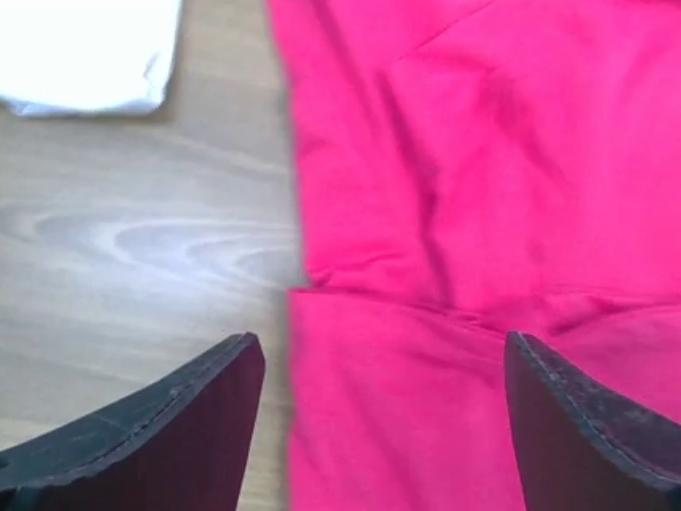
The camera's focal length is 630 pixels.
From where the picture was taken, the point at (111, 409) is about 10.0 cm away.
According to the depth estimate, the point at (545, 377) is 10.7 cm from the camera.
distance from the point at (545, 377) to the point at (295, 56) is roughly 25.6 cm
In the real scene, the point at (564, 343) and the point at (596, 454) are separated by 26.1 cm, point to point.
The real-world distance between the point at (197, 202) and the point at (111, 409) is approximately 22.3 cm.
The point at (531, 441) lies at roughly 11.9 cm from the camera.
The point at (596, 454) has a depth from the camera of 7.7 cm.
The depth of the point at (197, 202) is 31.5 cm.
